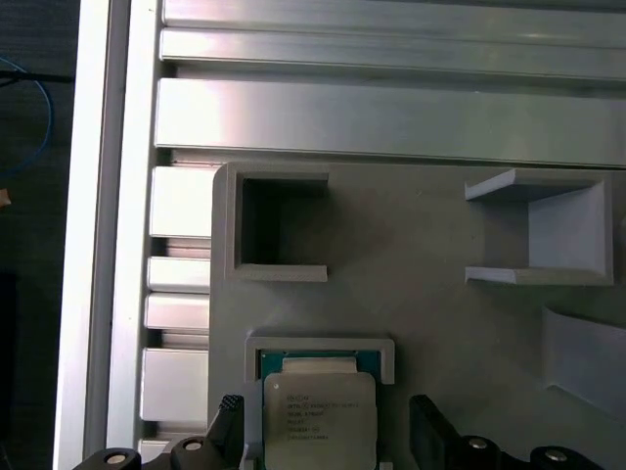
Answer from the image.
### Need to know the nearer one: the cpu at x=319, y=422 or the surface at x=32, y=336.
cpu at x=319, y=422

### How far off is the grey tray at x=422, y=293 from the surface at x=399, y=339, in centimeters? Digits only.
2.1

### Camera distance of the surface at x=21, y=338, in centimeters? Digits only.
101.6

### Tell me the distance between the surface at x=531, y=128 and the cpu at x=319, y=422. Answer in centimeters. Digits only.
15.4

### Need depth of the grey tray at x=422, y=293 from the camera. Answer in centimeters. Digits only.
16.3

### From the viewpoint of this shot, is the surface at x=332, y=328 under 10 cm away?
no

